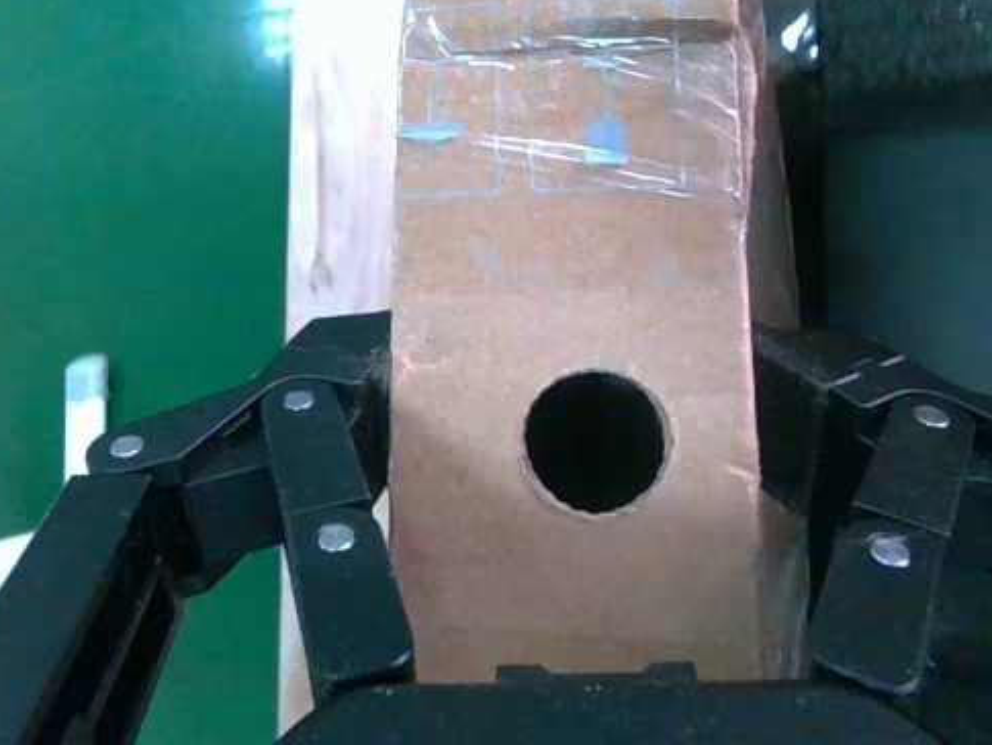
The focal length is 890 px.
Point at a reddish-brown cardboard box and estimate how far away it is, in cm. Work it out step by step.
Location: (602, 213)
Opposite edges: (395, 255), (745, 255)
Span in pixels = 745 − 395 = 350 px
Actual span ≈ 5.2 cm
Depth = focal length × actual span / span in pixels = 890 × 5.2 / 350 = 13.2 cm
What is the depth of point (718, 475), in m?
0.123
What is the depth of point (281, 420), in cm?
11.8
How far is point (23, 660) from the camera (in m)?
0.083
